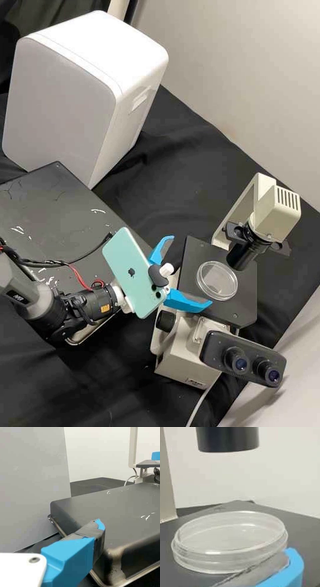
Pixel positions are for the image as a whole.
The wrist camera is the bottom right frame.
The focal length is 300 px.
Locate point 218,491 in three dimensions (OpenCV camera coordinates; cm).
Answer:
(-6.9, -4.9, 98.5)

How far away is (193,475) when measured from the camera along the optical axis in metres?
0.970

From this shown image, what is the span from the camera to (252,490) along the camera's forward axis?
0.980 metres

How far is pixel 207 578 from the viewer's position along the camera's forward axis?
19.8 cm

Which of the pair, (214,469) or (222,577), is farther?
(214,469)

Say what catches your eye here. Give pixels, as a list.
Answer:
- dish (229, 541)

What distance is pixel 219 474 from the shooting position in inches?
38.12

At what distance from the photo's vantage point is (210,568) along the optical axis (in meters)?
0.207

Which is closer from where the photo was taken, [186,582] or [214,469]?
[186,582]

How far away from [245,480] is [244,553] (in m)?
0.784

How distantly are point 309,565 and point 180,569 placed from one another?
0.089 meters

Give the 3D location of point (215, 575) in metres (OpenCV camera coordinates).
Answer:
(-0.016, 0.045, 0.200)

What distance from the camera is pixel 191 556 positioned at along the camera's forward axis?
0.694 feet

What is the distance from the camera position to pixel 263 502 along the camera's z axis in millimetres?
972

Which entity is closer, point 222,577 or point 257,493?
point 222,577

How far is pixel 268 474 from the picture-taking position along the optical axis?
93.8 centimetres

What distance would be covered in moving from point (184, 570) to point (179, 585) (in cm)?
2.0
